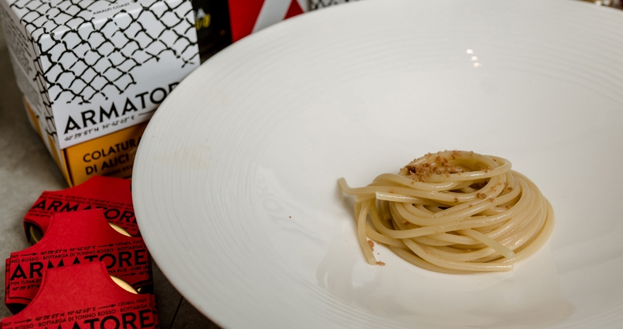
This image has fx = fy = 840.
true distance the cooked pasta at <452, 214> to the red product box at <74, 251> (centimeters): 17.6
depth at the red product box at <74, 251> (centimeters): 38.4
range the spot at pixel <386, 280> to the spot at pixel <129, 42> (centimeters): 16.8
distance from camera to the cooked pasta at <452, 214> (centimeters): 39.5
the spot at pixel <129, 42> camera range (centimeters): 41.0
